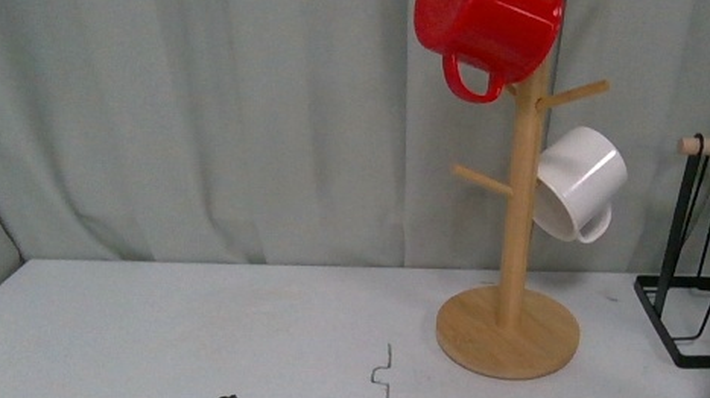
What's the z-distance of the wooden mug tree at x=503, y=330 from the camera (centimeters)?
52.2 cm
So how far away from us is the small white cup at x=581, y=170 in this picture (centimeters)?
46.5 cm
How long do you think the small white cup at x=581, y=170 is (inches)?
3.5 in
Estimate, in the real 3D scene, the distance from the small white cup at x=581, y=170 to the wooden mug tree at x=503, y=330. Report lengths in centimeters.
14.9 cm
